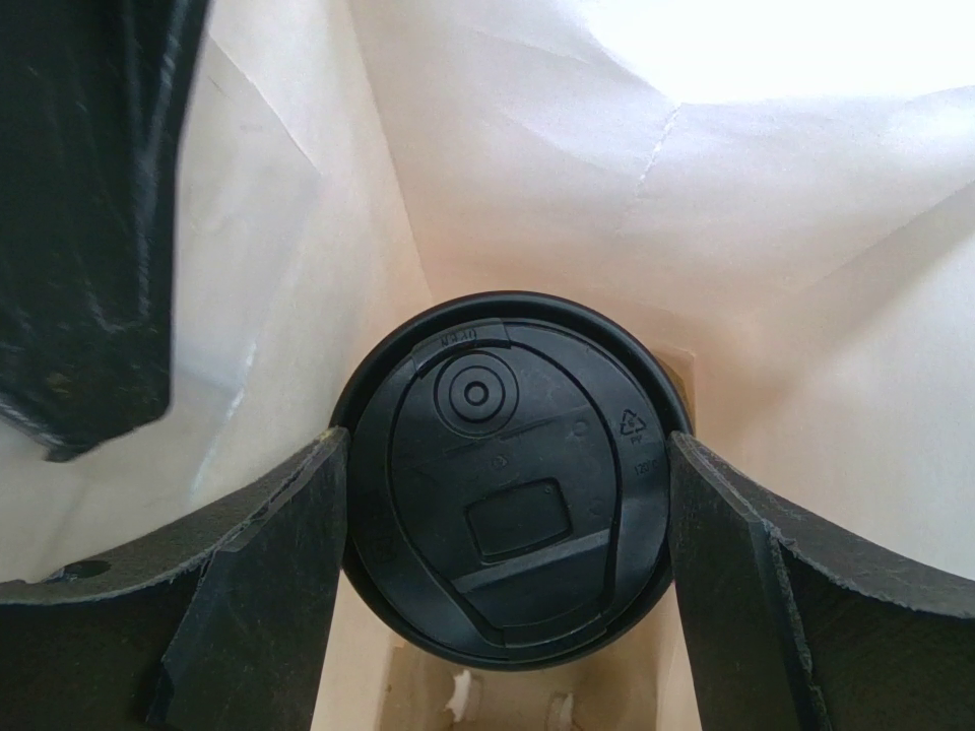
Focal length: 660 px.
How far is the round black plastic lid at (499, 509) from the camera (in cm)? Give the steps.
Physical size ≈ 8.2 cm
Edges: (480, 666), (527, 294)
Size in the image = √((527 − 480)² + (666 − 294)²) = 375 px
Distance from the camera = focal length × physical size / size in the image = 660 × 8.2 / 375 = 14.4 cm
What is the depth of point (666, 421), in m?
0.141
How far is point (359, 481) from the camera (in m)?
0.139
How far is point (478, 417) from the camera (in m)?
0.140
